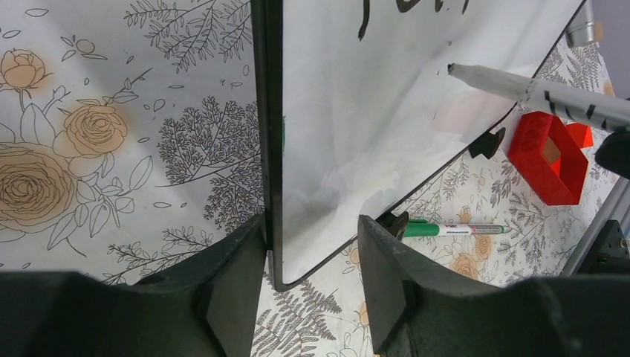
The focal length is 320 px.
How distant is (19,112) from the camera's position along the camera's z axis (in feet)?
0.49

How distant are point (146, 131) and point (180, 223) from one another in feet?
0.18

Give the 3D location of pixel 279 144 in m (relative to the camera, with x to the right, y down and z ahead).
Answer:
(-0.011, -0.011, 0.096)

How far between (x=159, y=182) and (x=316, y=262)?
0.10m

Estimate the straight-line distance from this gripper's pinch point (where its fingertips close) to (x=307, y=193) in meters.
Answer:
0.03

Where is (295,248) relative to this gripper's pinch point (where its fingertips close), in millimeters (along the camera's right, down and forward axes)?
(-8, 14, 5)

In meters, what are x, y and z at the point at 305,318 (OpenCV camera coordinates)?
(-0.007, 0.092, 0.215)

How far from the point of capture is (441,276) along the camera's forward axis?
0.08 m

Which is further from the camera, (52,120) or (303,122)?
(52,120)

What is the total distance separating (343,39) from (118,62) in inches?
5.78

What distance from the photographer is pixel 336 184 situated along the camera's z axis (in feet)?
0.46

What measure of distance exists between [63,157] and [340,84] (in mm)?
147

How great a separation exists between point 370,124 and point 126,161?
0.431 ft

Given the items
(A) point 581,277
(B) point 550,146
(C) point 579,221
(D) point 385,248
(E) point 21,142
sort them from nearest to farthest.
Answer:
(A) point 581,277, (D) point 385,248, (E) point 21,142, (B) point 550,146, (C) point 579,221

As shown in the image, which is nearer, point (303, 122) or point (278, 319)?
point (303, 122)

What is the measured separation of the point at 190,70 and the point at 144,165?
0.06 meters

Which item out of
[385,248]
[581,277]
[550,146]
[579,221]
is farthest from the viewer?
[579,221]

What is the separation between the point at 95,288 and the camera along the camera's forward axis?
0.04 m

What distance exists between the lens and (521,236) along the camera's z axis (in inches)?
13.95

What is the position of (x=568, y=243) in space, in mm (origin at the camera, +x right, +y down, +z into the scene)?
(325, 80, 407)

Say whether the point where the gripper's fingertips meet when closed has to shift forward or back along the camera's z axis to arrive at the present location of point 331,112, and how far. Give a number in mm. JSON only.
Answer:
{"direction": "back", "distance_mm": 45}

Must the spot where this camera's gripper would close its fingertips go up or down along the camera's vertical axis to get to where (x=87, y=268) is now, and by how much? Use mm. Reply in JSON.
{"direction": "down", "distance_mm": 24}

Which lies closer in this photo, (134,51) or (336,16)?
(336,16)

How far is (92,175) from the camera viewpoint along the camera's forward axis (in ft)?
0.53

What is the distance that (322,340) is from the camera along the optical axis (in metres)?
0.22

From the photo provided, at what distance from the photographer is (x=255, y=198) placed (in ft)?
0.67

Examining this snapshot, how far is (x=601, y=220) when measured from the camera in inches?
18.13
